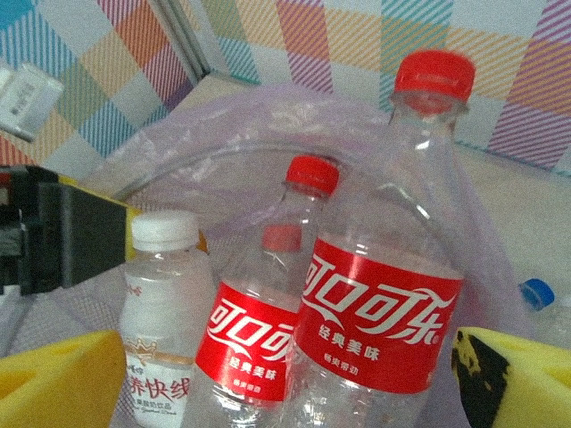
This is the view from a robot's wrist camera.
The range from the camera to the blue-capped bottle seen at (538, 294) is 0.368 m.
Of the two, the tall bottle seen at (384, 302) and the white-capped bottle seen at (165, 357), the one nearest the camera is the tall bottle.
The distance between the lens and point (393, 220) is 0.138 m.
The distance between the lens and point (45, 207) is 0.193 m.
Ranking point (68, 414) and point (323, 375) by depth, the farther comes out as point (323, 375).
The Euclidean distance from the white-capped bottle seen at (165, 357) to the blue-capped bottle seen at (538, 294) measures 0.378 m.
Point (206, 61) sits 0.769 m from the camera.
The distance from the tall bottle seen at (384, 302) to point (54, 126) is 0.664 m.
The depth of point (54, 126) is 0.600 m.
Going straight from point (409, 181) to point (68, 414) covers 0.130 m.
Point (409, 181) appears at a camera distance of 0.140 m.
